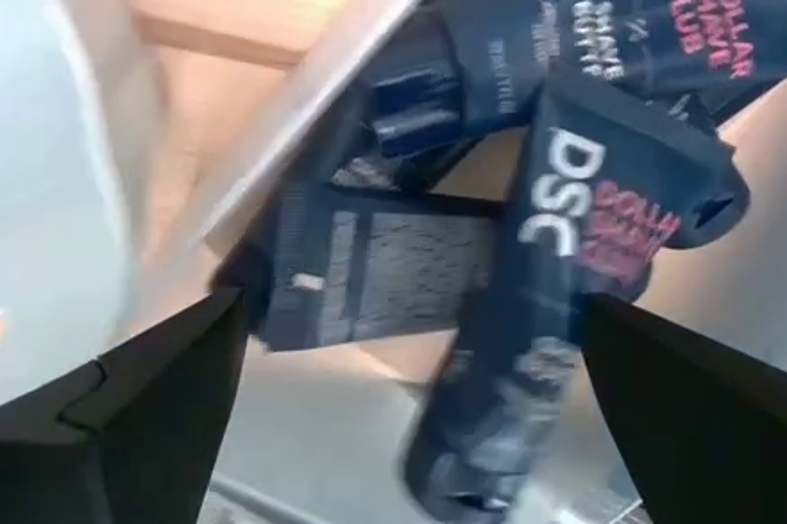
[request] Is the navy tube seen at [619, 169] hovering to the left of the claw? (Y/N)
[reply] N
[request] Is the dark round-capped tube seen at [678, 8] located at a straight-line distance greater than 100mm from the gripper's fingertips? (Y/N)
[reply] N
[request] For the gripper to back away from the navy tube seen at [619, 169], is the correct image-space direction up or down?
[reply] down
